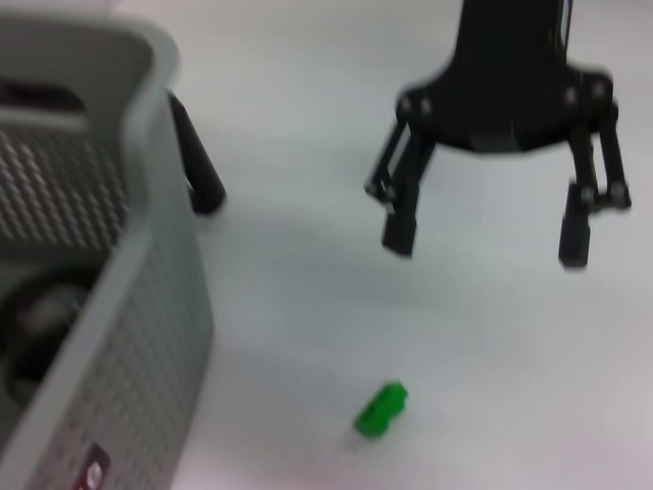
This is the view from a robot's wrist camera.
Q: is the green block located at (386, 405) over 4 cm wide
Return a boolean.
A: False
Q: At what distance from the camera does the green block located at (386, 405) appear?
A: About 33.3 cm.
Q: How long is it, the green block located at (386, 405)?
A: About 3.3 cm.
